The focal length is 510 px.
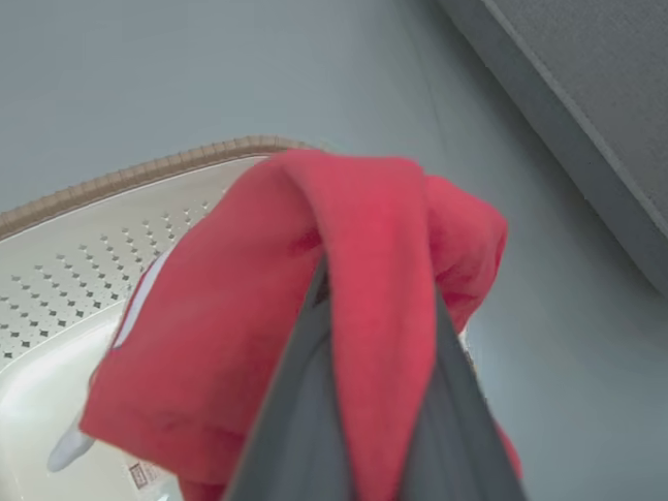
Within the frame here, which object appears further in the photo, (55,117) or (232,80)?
(232,80)

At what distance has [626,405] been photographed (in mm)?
448

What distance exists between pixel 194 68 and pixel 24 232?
0.911 ft

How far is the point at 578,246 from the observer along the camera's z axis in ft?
1.617

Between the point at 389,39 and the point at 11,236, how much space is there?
427mm

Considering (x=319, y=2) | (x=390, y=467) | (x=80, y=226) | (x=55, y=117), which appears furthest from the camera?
(x=319, y=2)

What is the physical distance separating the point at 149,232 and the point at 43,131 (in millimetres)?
199

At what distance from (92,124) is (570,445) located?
50.6 cm

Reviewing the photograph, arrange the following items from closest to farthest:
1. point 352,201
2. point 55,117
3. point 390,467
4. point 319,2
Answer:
point 390,467
point 352,201
point 55,117
point 319,2

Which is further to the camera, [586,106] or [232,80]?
[232,80]

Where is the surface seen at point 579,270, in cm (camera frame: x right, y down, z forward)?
(24.5, 2.0, 48.5)

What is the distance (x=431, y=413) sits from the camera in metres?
0.064

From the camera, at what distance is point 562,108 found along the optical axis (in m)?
0.412

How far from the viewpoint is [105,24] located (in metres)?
0.496

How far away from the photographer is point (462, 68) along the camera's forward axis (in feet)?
1.811

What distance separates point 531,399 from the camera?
1.439ft

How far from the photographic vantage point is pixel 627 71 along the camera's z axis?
1.101ft

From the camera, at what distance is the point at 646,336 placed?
470 millimetres

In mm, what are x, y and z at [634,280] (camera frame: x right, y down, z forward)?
(304, 32, 486)

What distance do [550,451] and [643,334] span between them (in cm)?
15.3

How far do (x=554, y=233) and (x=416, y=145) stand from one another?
168 millimetres

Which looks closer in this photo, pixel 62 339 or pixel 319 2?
pixel 62 339

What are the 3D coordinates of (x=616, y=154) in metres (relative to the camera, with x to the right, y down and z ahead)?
(0.226, -0.076, 0.375)
